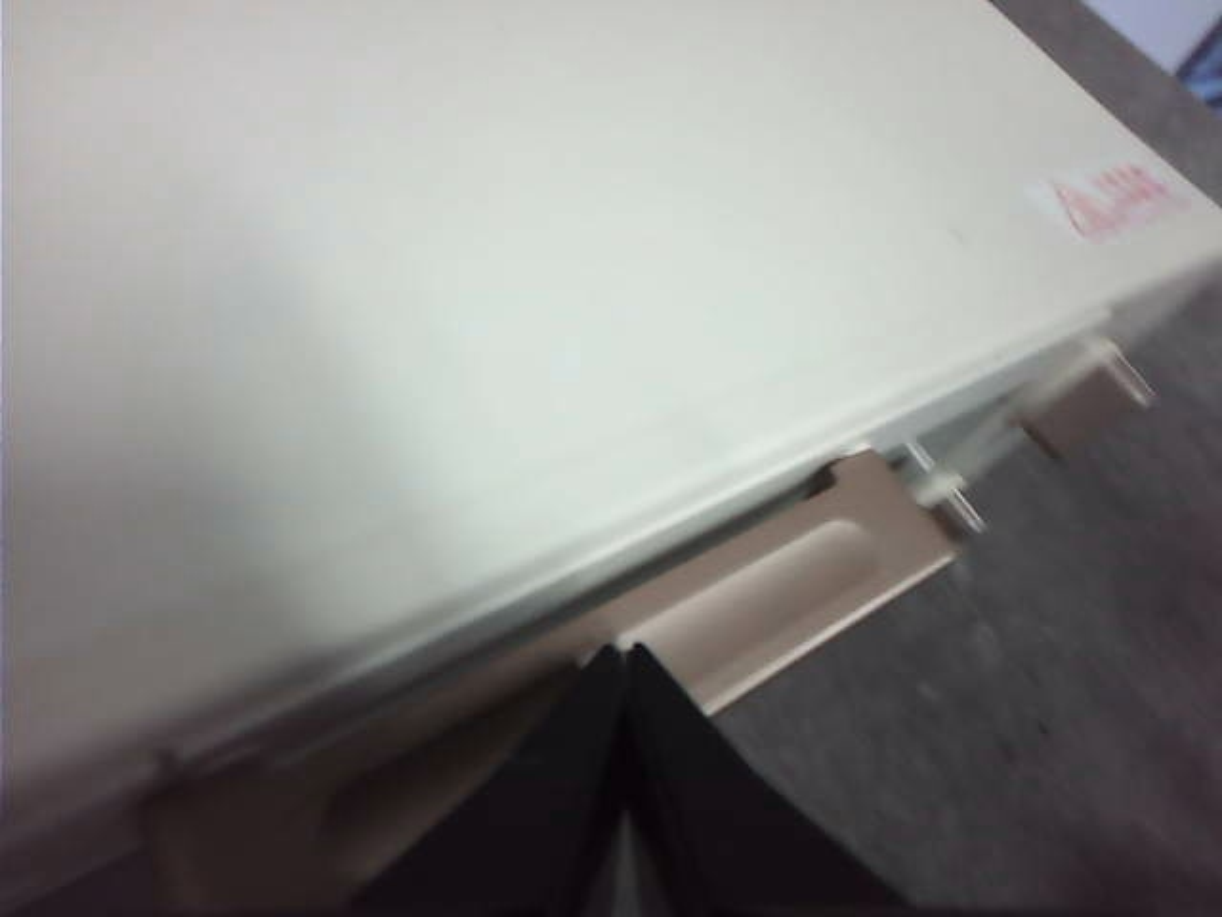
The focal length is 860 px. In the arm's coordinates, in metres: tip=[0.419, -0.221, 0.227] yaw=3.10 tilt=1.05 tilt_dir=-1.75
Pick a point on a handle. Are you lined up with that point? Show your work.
Handle: pixel (781, 593)
Spot straight below the gripper: (632, 668)
Offset right in the picture: about 0.025 m
Offset up in the picture: about 0.017 m
Picture right, in the arm's axes = (cos(yaw), sin(yaw)) = (cos(3.10), sin(3.10)) = (-0.999, 0.042)
Picture up, in the arm's axes = (-sin(yaw), cos(yaw)) = (-0.042, -0.999)
Move = offset right * picture right + offset up * picture up = 0.025 * (-0.999, 0.042) + 0.017 * (-0.042, -0.999) = (-0.026, -0.016) m
Goal = tip + move = (0.419, -0.221) + (-0.026, -0.016) = (0.393, -0.237) m
Length of the move = sqrt((-0.026)^2 + (-0.016)^2) = 0.031 m
Lined up (within 0.02 m)? 0.031 >= 0.02, so no
